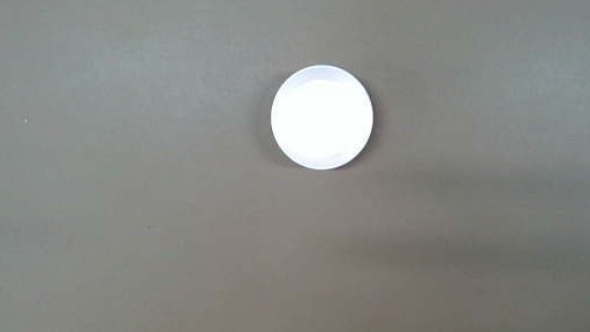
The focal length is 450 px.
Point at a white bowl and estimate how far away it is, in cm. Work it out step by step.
Pixel: (322, 115)
Endpoints: (285, 153), (358, 81)
Apparent size = sqrt((358 - 285)**2 + (153 - 81)**2) = 103 px
Real size ~ 12.4 cm
Distance from the camera = focal length * real size / apparent size = 450 * 12.4 / 103 = 54.2 cm
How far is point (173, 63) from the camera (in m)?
0.559
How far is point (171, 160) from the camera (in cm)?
58.6
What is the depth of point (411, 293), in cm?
61.4
